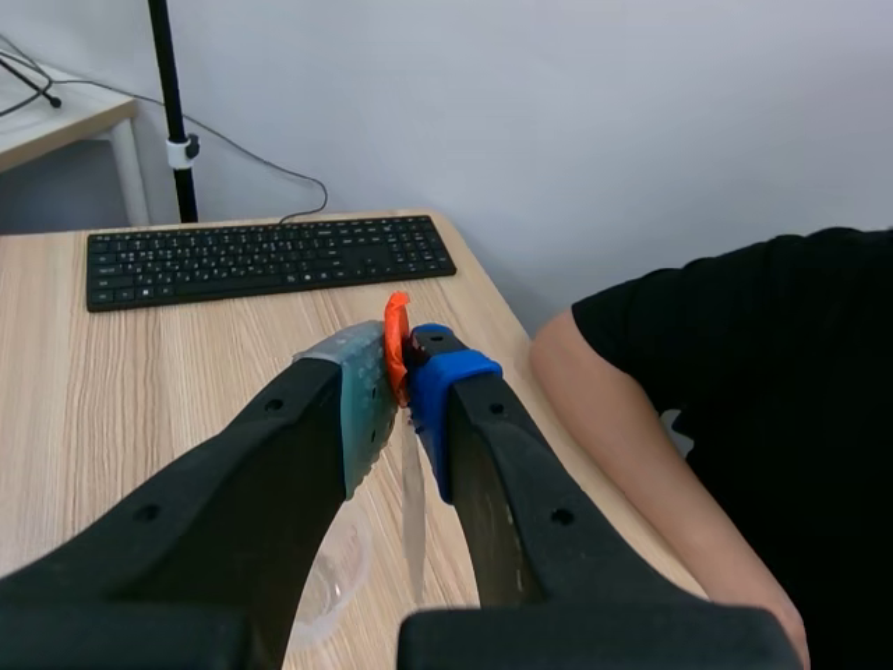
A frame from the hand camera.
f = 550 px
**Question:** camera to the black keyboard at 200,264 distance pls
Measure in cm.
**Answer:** 61.2 cm

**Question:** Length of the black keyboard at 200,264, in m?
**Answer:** 0.406 m

